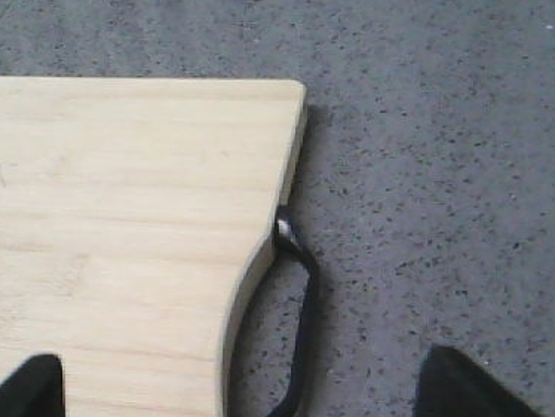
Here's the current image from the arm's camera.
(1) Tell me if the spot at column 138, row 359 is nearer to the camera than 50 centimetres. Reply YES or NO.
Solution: YES.
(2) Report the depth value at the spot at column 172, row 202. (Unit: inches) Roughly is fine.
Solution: Estimated at 11 inches.
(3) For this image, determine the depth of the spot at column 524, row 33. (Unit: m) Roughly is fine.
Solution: Somewhere near 0.39 metres.
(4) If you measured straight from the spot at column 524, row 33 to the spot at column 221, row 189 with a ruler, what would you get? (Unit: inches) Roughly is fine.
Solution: Best guess: 8 inches.
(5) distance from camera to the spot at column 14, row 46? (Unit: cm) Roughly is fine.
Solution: Roughly 43 centimetres.
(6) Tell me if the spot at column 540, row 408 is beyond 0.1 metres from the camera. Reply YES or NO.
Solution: YES.
